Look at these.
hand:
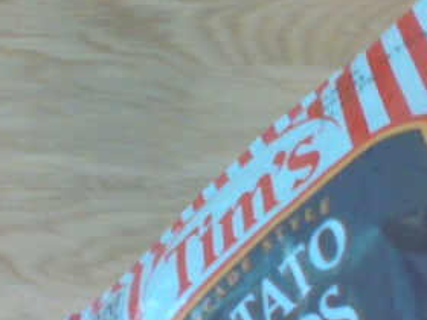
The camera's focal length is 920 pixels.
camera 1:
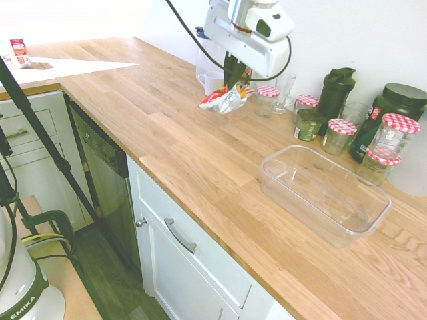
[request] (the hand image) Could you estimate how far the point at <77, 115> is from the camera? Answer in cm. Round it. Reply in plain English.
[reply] 40 centimetres or so.
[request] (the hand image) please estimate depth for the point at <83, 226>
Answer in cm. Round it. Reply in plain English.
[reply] It's 39 centimetres away.
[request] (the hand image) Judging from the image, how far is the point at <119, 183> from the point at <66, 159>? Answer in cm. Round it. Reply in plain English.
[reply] roughly 3 centimetres
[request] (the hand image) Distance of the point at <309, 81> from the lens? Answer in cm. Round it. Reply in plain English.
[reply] 37 centimetres, roughly.
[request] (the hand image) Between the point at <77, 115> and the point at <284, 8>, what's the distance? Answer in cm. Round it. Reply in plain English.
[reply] They're about 10 centimetres apart.
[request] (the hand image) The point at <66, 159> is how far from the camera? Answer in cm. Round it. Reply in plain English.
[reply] 40 centimetres from the camera.
